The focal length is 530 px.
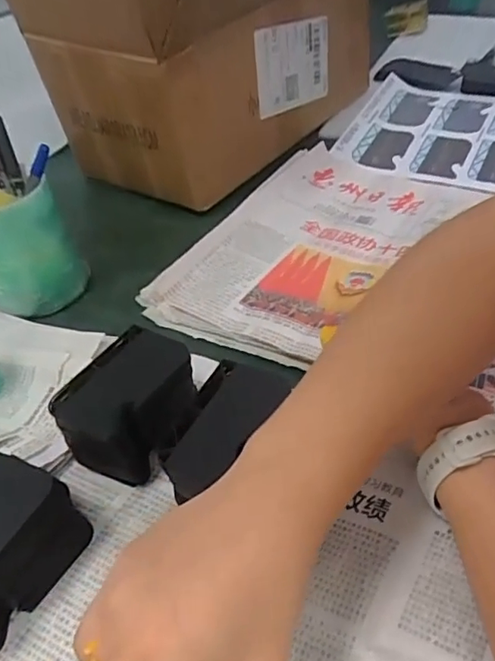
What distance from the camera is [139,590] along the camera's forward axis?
18.4cm

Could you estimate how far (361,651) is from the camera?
242mm

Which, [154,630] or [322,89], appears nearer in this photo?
[154,630]

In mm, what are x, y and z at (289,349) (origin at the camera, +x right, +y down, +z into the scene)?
(33, 16, 405)

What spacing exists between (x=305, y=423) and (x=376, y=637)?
12.5cm

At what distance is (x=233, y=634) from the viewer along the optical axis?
0.591 ft

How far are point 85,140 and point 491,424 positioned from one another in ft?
1.643

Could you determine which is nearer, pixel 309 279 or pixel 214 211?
pixel 309 279

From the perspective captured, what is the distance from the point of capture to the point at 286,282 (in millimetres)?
463

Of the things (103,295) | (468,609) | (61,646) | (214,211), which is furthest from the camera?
(214,211)

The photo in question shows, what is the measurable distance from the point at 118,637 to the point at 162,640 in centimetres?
1.6

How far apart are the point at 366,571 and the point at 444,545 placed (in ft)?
0.159

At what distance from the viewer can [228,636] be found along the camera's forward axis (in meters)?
0.179

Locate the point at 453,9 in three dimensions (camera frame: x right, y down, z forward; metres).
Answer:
(0.327, -0.490, 0.888)

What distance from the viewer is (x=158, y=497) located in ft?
1.103

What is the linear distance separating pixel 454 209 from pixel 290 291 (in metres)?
0.187

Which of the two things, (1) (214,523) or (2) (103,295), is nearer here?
(1) (214,523)

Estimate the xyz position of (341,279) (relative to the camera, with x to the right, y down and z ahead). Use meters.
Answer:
(0.081, -0.040, 0.458)

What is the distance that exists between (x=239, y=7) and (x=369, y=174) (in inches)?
7.20

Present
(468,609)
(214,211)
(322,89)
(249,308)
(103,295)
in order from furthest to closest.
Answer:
(322,89) → (214,211) → (103,295) → (249,308) → (468,609)

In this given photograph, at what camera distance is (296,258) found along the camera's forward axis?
1.603 feet

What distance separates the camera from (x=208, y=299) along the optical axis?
45.7 cm

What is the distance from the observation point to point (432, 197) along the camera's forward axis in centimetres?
52.9
